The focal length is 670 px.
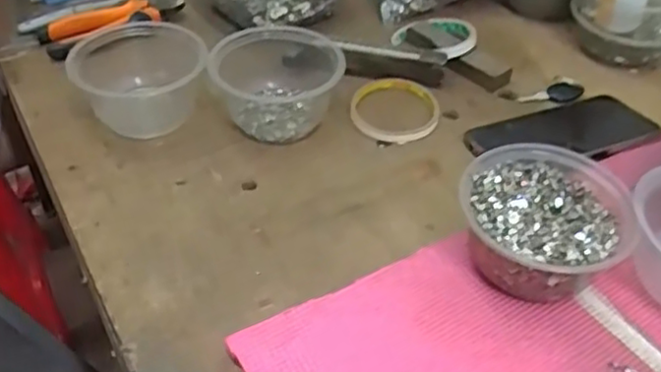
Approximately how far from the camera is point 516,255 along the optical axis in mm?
424

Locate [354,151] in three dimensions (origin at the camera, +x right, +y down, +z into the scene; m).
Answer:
(0.021, -0.031, 0.587)

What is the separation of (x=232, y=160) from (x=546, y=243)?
27.4cm

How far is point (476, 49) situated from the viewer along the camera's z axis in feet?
2.235

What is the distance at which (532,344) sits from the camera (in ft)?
1.423

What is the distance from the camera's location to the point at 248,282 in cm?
47.4

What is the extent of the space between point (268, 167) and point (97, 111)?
151 millimetres

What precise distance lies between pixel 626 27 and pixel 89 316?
1214mm

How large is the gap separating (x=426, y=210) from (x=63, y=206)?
284 millimetres

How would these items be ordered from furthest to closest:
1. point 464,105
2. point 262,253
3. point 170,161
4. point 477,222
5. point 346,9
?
point 346,9, point 464,105, point 170,161, point 262,253, point 477,222

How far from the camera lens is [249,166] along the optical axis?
0.574m

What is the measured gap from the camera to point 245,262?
487mm

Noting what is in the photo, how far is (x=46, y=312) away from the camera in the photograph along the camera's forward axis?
1191 millimetres

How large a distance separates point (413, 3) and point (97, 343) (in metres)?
0.875

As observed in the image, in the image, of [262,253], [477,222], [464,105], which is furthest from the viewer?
[464,105]

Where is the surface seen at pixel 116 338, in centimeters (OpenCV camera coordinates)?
(-14.1, 10.0, 44.1)

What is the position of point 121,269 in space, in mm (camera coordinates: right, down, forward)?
(-149, 59, 476)

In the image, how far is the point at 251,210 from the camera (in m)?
0.532

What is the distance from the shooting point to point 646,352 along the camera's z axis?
43.1 cm

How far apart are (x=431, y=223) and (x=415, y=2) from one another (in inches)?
12.95

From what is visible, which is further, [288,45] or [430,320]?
[288,45]

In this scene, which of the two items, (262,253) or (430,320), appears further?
(262,253)

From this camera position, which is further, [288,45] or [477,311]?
[288,45]
